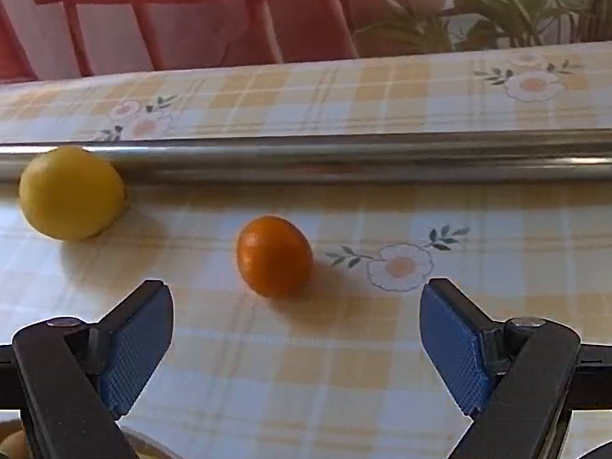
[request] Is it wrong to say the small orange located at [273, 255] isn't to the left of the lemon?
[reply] No
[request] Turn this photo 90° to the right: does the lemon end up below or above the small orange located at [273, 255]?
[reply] Above
